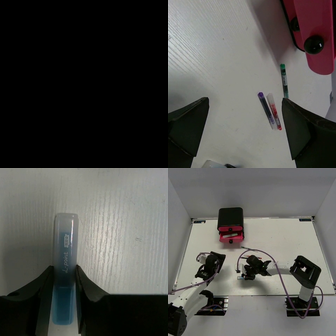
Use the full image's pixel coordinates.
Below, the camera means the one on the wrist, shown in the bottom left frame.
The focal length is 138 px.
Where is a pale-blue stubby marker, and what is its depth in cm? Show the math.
Pixel: (65, 245)
Opposite edges: (61, 324), (67, 213)
Span in pixels = √((67 − 61)² + (324 − 213)²) = 111 px
Physical span ≈ 11.6 cm
Distance = focal length × physical span ÷ span in pixels = 138 × 11.6 ÷ 111 = 14.4 cm
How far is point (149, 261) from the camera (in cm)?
15.2
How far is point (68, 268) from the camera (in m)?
0.139
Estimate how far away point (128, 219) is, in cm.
14.7
